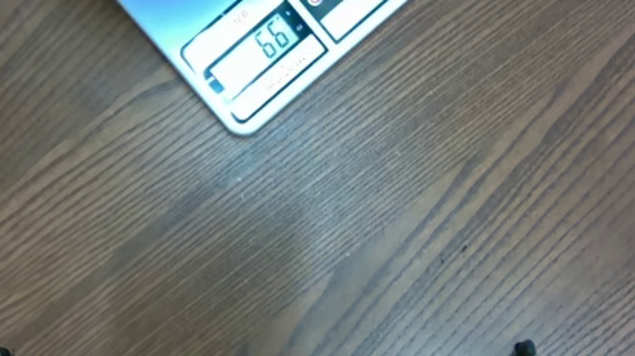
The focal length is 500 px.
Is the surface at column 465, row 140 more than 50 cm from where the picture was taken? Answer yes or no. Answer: No
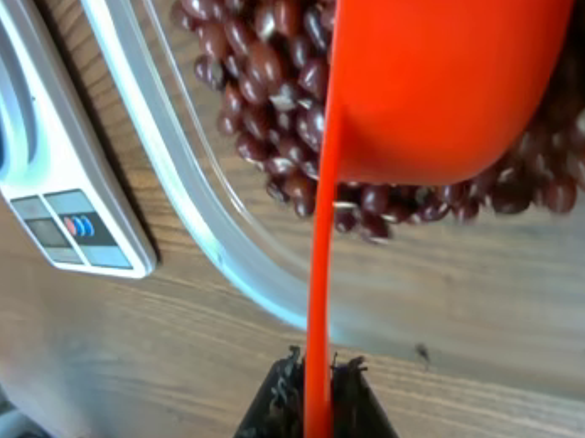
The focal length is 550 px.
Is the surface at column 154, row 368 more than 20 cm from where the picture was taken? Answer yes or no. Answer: Yes
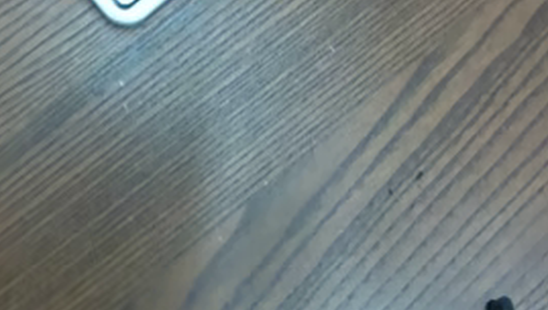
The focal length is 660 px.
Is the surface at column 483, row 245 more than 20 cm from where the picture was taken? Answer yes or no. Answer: Yes
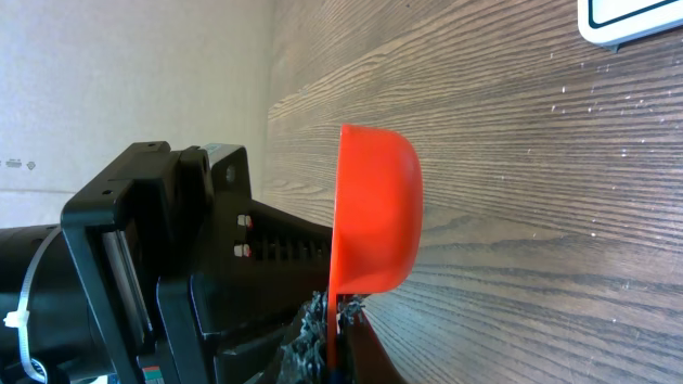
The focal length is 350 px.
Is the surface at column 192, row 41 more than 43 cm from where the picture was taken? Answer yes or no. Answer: Yes
